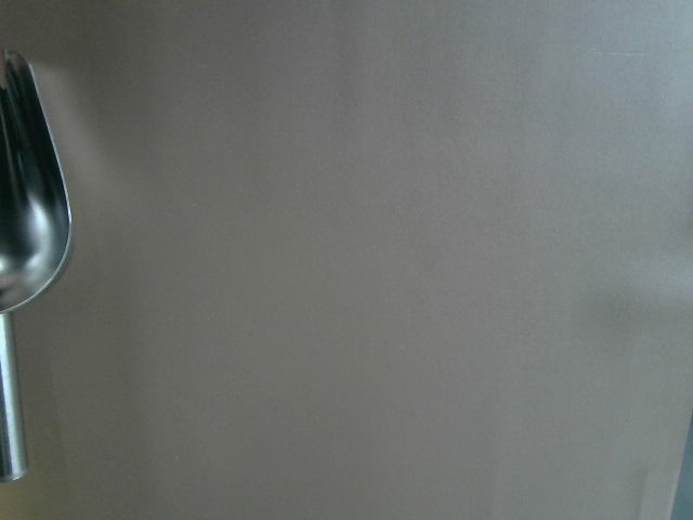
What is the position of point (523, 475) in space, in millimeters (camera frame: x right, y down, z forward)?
(140, 173, 400)

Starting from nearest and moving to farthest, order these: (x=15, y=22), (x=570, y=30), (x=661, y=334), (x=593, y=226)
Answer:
(x=15, y=22) → (x=570, y=30) → (x=593, y=226) → (x=661, y=334)

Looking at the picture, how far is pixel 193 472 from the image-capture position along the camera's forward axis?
354 millimetres

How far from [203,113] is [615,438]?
0.398 metres

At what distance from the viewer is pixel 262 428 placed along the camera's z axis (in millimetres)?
355

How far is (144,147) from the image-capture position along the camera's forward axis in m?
0.303

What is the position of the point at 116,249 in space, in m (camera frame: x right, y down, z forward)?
(-0.145, -0.005, 0.313)

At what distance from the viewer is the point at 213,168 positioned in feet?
1.022

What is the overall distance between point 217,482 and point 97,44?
297mm

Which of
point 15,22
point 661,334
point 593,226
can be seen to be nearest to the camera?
point 15,22

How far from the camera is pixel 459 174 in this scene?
13.28 inches

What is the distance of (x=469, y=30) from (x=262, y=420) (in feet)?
0.970

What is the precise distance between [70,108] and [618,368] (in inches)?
16.70

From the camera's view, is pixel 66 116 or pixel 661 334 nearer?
pixel 66 116

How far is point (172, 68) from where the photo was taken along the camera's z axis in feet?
0.970

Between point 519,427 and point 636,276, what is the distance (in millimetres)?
145

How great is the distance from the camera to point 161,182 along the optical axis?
1.012 feet

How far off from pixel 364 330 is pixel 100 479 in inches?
8.22

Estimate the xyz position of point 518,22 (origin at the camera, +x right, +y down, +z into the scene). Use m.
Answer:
(0.109, -0.152, 0.321)

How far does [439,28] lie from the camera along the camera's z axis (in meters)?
0.315

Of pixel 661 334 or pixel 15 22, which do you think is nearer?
pixel 15 22

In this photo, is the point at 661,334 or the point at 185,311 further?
the point at 661,334

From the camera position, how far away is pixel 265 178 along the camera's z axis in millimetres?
318
